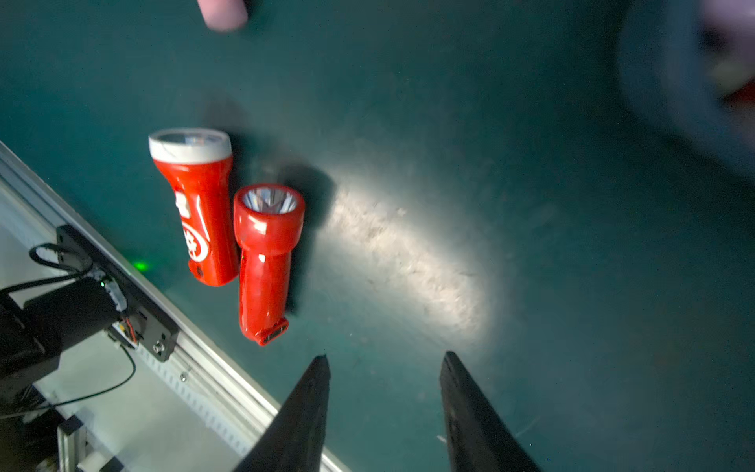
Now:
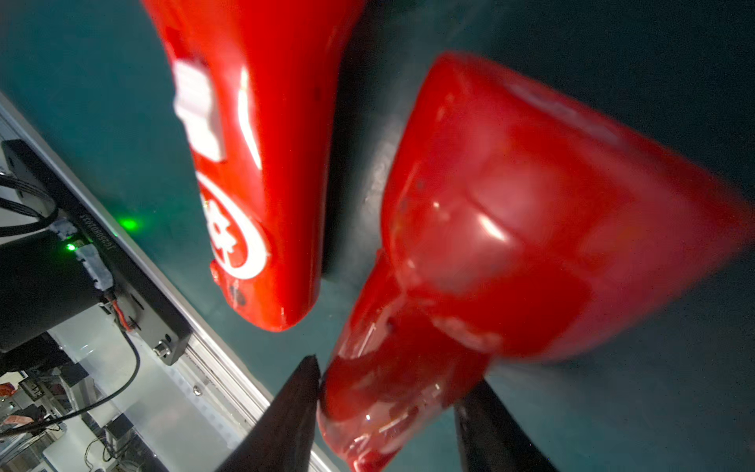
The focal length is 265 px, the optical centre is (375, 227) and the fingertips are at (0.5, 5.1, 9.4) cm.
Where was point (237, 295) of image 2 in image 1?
[198, 270]
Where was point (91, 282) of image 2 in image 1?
[113, 306]
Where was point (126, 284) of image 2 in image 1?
[136, 305]
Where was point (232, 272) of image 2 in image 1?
[196, 259]
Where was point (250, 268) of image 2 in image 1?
[202, 255]
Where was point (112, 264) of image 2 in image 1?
[128, 293]
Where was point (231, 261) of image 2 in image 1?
[195, 254]
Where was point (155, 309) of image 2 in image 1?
[155, 316]
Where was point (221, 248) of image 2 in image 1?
[191, 250]
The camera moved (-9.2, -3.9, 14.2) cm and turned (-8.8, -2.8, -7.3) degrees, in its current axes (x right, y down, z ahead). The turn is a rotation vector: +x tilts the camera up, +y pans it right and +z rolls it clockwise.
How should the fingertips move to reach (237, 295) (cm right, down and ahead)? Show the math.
Same point in image 1: (198, 270)
Lens distortion: small
Without the rotation = (198, 270) rotated by (8.8, 2.8, 7.3) degrees = (216, 207)
Disparity in y = 207 - 295 = -88 px
Pixels from centre = 207 - 227 = -20 px
Depth = (focal length * move down - pixels from centre * move ahead) / disparity = (265 * (-3.9) - (-20) * 14.2) / (-88) = (-1033.5 - (-284)) / (-88) = -749.5 / (-88) = 8.5 cm
Right of the camera ~ -4.4 cm
Down from the camera ~ 2.0 cm
Offset = (right, down, depth) - fingertips = (-4.4, 2.0, 8.5) - (0.5, 5.1, 9.4) = (-4.9, -3.1, -0.9) cm
Between the fingers? no
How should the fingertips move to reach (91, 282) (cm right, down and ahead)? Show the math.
Same point in image 1: (113, 306)
Lens distortion: small, but non-square pixels can throw off triangulation
Depth ~ 19.3 cm
Right of the camera ~ -20.8 cm
Down from the camera ~ 3.8 cm
Offset = (right, down, depth) - fingertips = (-20.8, 3.8, 19.3) - (0.5, 5.1, 9.4) = (-21.3, -1.3, 9.9) cm
Between the fingers? no
